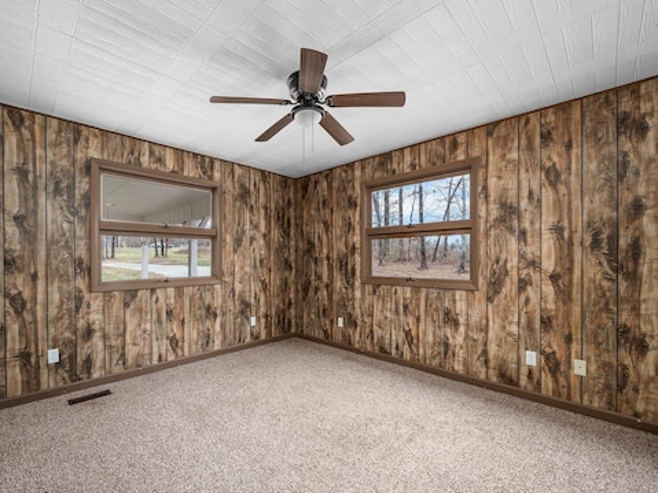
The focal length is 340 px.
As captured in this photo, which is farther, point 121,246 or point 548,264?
point 121,246

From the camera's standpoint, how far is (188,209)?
4.02 meters

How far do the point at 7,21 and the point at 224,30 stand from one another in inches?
44.5

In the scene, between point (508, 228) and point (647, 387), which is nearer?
point (647, 387)

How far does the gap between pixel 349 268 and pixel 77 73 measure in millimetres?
3238

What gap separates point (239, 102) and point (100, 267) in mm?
2284

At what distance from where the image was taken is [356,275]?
4285 mm

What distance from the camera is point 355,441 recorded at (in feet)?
7.17

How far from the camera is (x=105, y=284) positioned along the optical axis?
10.4 ft

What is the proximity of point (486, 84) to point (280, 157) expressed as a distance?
2.37 m

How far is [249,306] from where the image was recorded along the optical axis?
14.7ft

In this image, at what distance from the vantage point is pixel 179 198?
392 centimetres

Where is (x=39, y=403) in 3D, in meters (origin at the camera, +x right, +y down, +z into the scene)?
(-2.41, 1.30, 2.67)

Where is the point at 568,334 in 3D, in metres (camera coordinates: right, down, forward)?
(1.89, 0.70, 2.72)

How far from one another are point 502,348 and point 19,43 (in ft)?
13.5

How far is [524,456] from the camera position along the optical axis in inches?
80.8

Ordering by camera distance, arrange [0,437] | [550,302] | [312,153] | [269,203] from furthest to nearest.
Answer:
[269,203] → [312,153] → [550,302] → [0,437]

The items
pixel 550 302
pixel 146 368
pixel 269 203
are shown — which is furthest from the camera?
pixel 269 203

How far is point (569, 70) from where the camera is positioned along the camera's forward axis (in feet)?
7.68

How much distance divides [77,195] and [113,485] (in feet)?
8.20

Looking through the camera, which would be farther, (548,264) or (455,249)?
(455,249)

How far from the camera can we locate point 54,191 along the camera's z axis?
2.91 meters

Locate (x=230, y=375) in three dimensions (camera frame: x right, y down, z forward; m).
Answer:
(-1.02, 1.33, 3.37)
